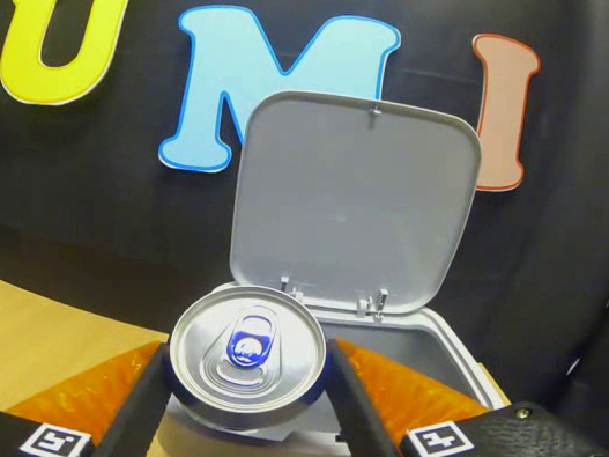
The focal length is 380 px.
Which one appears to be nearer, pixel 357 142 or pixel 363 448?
pixel 363 448

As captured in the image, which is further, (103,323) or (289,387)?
(103,323)

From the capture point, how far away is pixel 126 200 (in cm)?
54.9

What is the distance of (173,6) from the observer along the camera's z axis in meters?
0.463

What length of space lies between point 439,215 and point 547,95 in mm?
495

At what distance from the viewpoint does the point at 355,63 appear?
19.07 inches

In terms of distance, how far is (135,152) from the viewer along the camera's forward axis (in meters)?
0.526

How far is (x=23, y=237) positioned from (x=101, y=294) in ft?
0.681

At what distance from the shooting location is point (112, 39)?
0.460 meters

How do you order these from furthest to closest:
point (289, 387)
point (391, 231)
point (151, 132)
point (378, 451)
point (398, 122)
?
point (151, 132) > point (391, 231) > point (398, 122) > point (289, 387) > point (378, 451)

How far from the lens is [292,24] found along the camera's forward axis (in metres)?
0.477

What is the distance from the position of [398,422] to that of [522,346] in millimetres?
786

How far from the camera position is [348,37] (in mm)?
474

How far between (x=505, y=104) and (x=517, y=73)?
7.3 cm

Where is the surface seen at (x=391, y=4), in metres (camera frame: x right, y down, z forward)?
(0.156, -0.396, 0.475)

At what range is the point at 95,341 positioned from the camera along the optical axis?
55.6 centimetres

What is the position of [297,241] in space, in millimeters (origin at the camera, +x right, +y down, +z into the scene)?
(-5, 12, 305)

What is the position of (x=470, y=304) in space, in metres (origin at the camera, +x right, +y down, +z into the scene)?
(0.328, 0.173, 0.655)

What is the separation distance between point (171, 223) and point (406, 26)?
52.6 centimetres

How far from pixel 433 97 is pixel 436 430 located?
0.551 metres

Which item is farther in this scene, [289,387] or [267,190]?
[267,190]

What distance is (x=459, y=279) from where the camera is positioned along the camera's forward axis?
63.8 centimetres

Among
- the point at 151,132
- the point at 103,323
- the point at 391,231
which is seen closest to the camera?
the point at 391,231
